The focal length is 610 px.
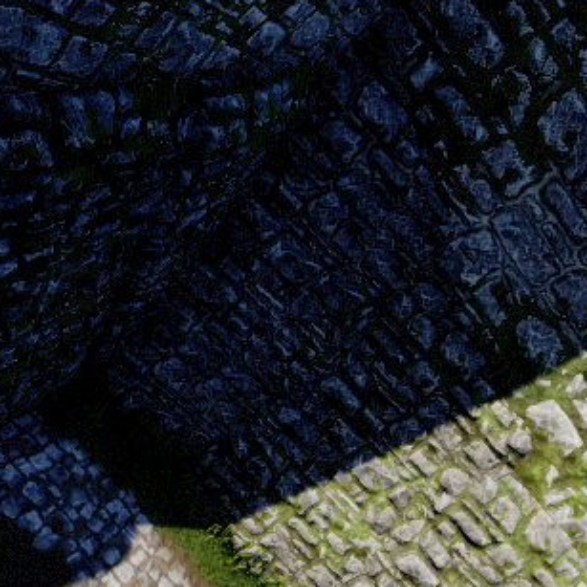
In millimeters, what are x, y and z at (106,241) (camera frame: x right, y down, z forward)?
(-2217, -542, 7488)

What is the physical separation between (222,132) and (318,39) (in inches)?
85.9

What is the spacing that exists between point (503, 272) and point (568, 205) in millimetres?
1334

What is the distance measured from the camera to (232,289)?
10.5 m

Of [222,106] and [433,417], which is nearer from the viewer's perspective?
[222,106]

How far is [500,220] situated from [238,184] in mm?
4183

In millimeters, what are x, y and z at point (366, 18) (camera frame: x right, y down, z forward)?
(1018, -3716, 9466)

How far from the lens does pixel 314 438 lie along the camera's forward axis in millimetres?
10787

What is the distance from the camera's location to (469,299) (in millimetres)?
10424

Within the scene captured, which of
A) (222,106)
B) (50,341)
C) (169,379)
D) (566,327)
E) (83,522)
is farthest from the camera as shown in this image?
(169,379)

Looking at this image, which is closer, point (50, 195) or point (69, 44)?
point (69, 44)

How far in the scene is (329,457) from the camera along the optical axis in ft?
35.3

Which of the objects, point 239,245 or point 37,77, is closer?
point 37,77

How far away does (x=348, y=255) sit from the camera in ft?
34.4

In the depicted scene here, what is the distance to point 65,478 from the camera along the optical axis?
29.8 feet

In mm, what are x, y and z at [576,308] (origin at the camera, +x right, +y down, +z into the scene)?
(4559, 319, 9979)

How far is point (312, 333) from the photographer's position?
10.7 meters

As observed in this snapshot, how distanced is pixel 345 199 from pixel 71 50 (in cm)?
574

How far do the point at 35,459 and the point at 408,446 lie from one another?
20.3ft

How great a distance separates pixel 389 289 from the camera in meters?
10.6

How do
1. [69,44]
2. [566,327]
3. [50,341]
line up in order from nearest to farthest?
[69,44]
[50,341]
[566,327]

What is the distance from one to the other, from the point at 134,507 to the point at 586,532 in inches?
316

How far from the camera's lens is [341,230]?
10.4 m
